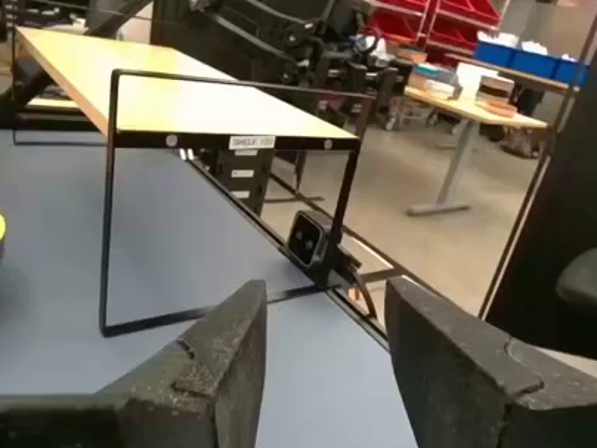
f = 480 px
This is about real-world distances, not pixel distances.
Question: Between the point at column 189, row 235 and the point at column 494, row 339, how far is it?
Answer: 0.430 m.

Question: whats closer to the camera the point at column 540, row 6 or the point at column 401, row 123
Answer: The point at column 540, row 6.

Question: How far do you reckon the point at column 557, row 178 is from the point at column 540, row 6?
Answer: 2.888 m.

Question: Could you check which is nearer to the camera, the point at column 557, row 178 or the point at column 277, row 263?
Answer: The point at column 277, row 263.

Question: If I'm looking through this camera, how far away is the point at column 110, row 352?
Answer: 0.308 m.

